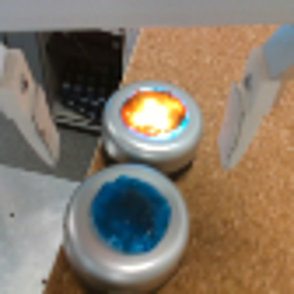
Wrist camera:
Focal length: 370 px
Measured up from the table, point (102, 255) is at 4 cm.
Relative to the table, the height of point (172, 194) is 4 cm.
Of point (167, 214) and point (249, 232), point (249, 232) is lower.
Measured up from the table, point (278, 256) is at 0 cm.
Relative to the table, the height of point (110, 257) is 4 cm.
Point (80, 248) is 4 cm above the table.
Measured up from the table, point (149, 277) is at 3 cm.
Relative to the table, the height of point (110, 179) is 4 cm.
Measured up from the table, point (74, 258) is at 3 cm.
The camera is 22 cm above the table.
